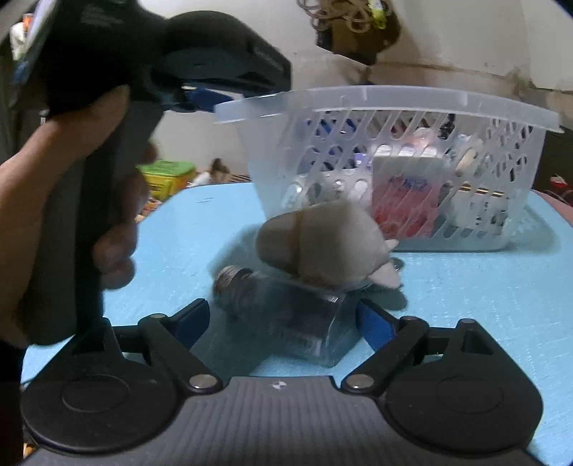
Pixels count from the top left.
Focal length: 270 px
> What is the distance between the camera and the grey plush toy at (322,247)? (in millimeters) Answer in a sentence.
The z-distance from the camera to the grey plush toy at (322,247) is 144 mm.
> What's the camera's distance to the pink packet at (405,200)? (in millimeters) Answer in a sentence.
The pink packet at (405,200) appears at a camera distance of 172 mm.
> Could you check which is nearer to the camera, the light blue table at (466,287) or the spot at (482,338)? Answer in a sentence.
Looking at the light blue table at (466,287) and the spot at (482,338), the camera sits closer to the spot at (482,338).
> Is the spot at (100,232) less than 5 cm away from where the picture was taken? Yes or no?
No.
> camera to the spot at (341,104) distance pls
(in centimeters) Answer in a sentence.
The camera is separated from the spot at (341,104) by 13.4 cm.
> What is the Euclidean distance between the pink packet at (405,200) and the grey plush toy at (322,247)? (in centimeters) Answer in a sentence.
Measured point to point, the pink packet at (405,200) and the grey plush toy at (322,247) are 7.7 cm apart.
